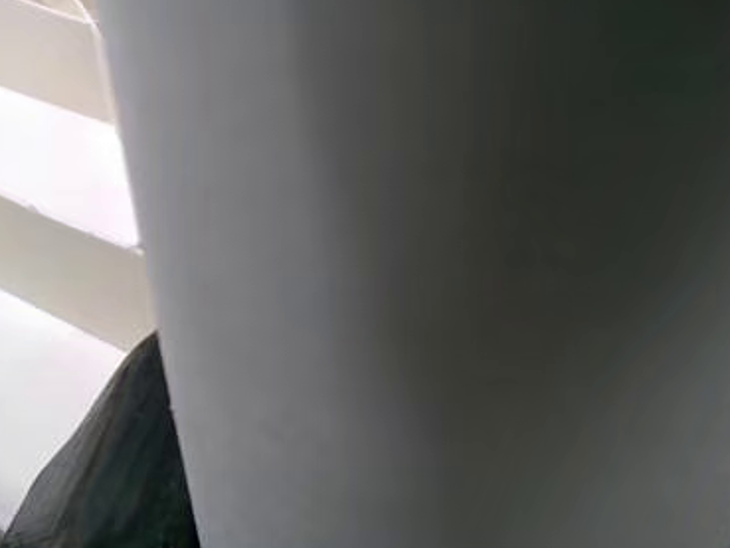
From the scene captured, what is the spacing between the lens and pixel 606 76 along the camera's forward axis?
0.142 feet

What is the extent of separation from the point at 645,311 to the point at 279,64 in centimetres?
2.8

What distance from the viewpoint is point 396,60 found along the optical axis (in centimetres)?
4.6

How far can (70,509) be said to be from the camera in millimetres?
58

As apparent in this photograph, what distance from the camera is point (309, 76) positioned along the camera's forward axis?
48mm

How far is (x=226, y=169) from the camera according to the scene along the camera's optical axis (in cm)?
5.3

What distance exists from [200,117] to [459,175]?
0.058 ft

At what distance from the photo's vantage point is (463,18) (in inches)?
1.72

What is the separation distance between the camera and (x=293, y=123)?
0.162 ft

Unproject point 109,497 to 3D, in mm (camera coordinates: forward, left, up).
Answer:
(58, 19, -16)

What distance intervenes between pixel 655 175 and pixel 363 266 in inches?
0.75

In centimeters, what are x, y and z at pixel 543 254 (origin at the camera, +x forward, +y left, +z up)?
(5.0, -1.1, 0.1)

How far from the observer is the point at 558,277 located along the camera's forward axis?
51mm

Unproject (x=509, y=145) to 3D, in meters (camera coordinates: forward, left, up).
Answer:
(0.047, -0.008, 0.008)

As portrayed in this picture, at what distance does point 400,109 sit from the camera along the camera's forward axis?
0.047m
